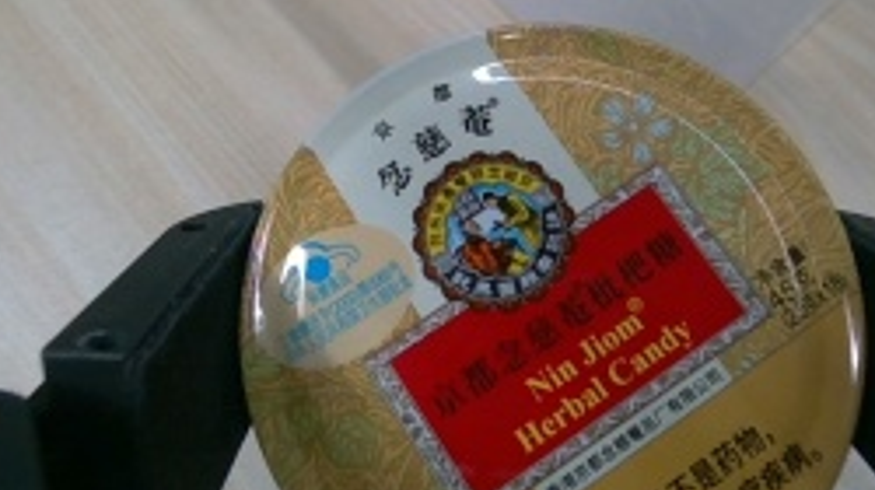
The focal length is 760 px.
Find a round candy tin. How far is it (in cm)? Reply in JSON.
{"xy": [551, 341], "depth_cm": 7.1}
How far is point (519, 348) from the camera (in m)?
0.071
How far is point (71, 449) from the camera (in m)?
0.064
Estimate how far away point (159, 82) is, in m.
0.196
